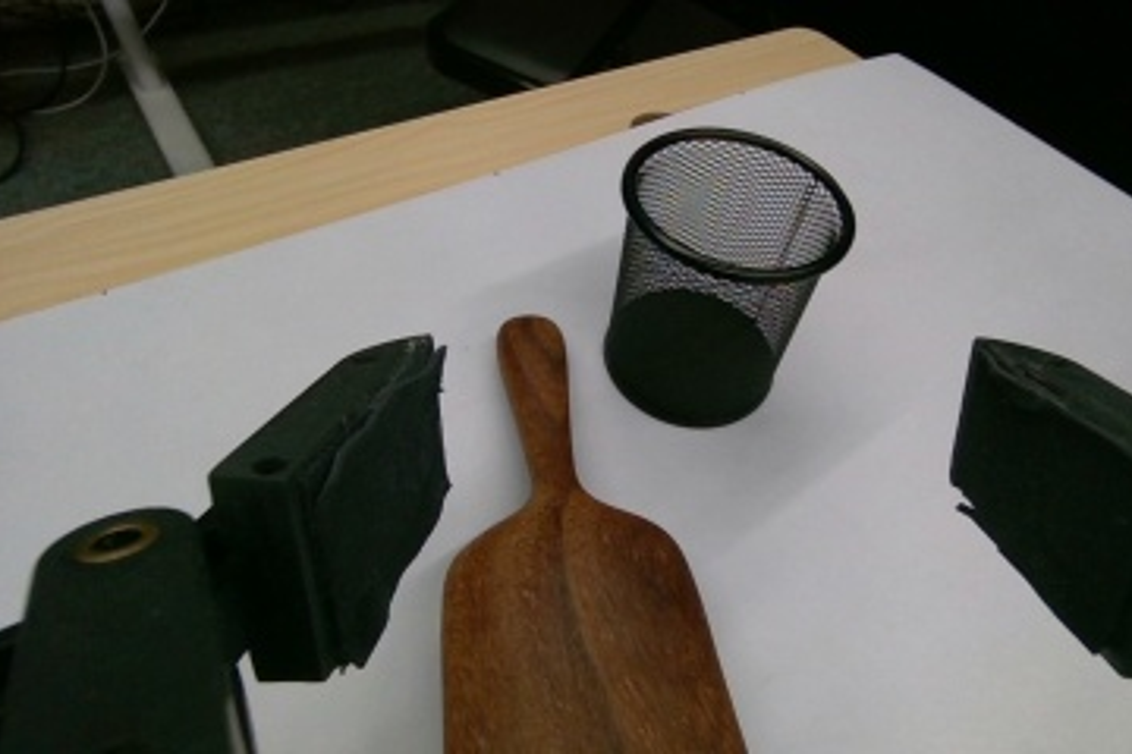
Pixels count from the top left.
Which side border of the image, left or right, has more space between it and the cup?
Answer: left
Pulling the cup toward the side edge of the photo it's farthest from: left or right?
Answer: left
